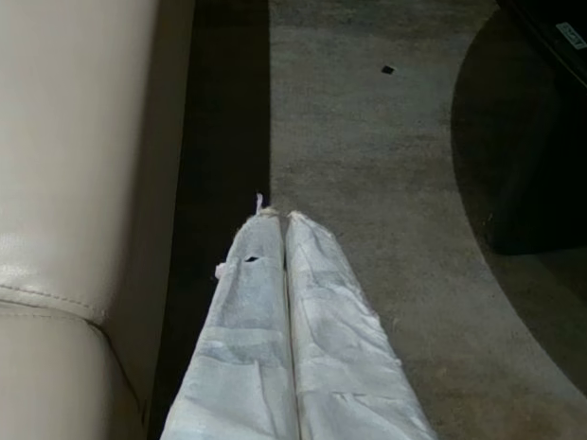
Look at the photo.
- sensor-to-spot at column 450, row 129 distance (centimeters): 95.3
- the spot at column 496, row 346 observed depth (centimeters): 76.8
- the spot at column 32, row 104 observed depth (centimeters): 35.9
